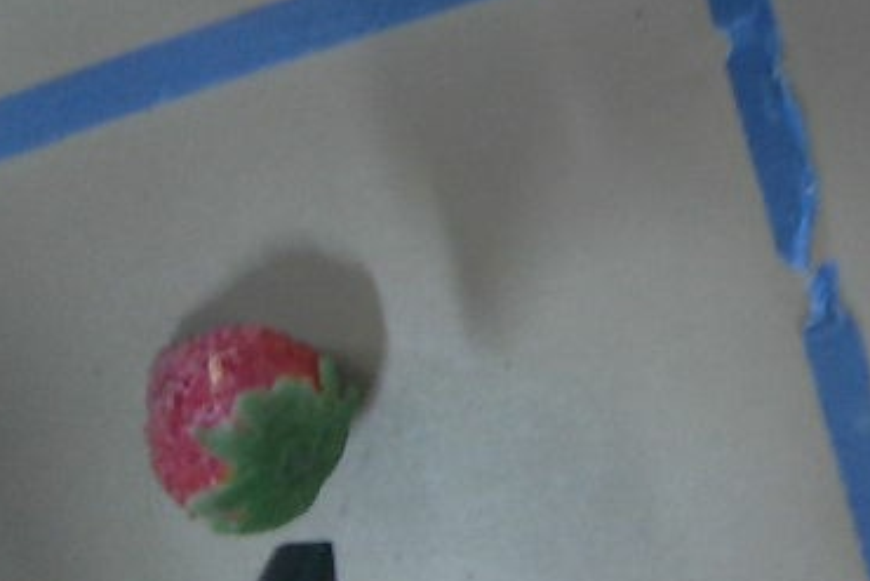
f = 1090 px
Does the red strawberry located at <250, 410> fit in 15 mm of space side to side? Return a boolean.
=> false
the depth at the red strawberry located at <250, 410>? A rough figure will do.
=> 165 mm
